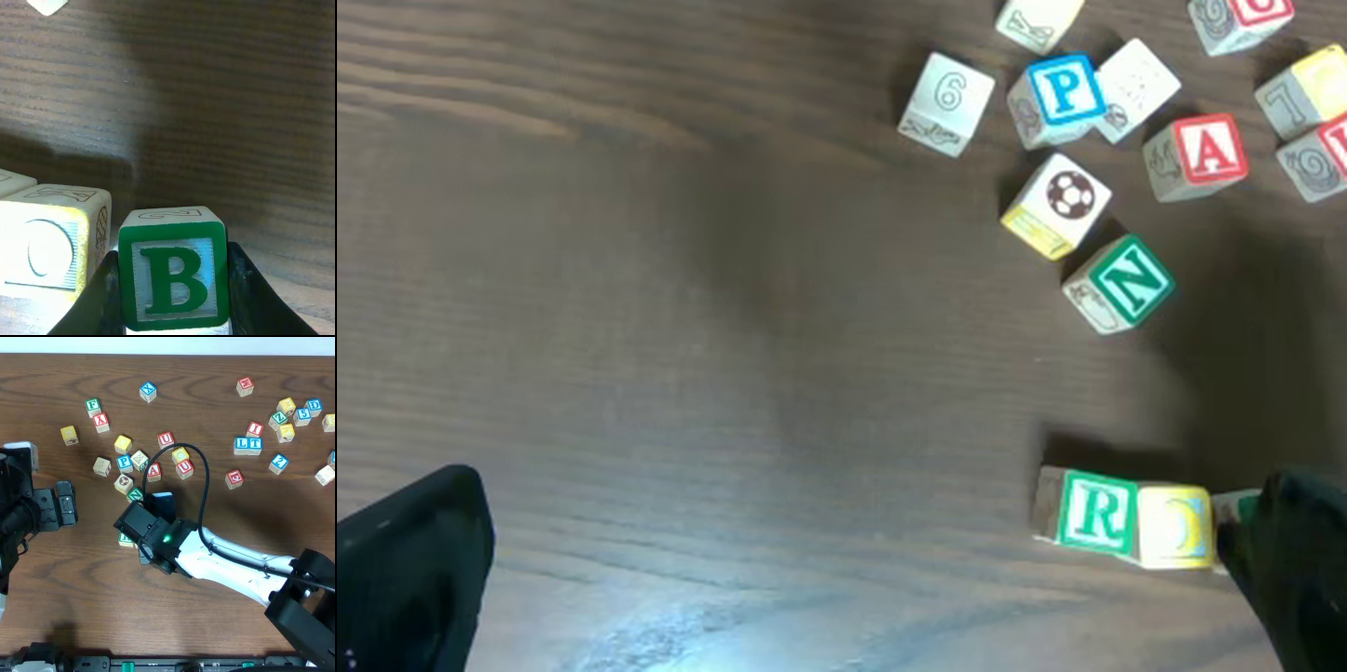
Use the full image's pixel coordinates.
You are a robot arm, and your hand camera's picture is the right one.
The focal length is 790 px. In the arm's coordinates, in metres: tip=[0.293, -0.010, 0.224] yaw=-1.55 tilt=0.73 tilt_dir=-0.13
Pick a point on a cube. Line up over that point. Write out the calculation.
Cube: pixel (1205, 155)
Spot straight below the gripper: (781, 469)
Gap right in the picture ~ 0.177 m
Gap up in the picture ~ 0.132 m
Picture right, in the arm's axes = (cos(yaw), sin(yaw)) = (cos(-1.55), sin(-1.55)) = (0.021, -1.000)
Picture up, in the arm's axes = (-sin(yaw), cos(yaw)) = (1.000, 0.021)
Move = gap right * picture right + gap up * picture up = 0.177 * (0.021, -1.000) + 0.132 * (1.000, 0.021) = (0.136, -0.174) m
New position = tip + move = (0.293, -0.010) + (0.136, -0.174) = (0.429, -0.184) m
Length of the move = sqrt(0.136**2 + (-0.174)**2) = 0.221 m
Already lined up (within 0.02 m)? 0.221 >= 0.02, so no
